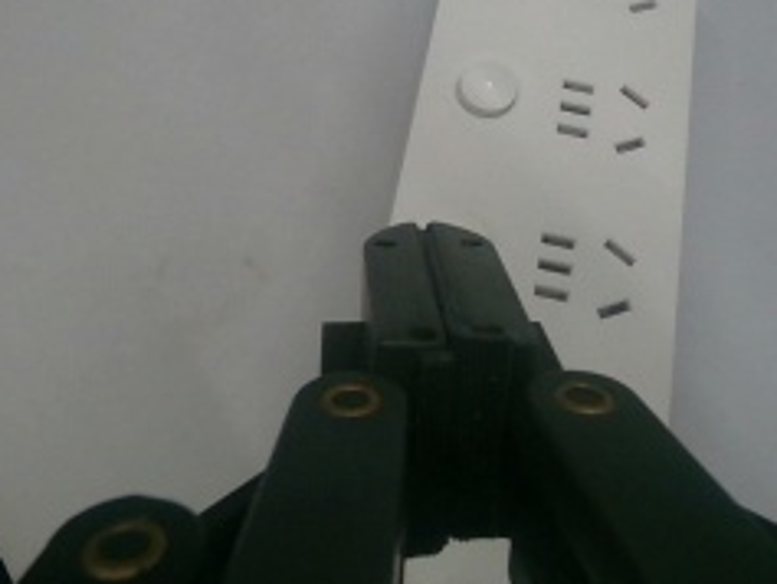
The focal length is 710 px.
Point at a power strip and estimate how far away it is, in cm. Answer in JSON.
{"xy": [545, 165], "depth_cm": 16.9}
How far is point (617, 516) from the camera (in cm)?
5.6
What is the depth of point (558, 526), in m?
0.064
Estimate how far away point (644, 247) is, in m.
0.162
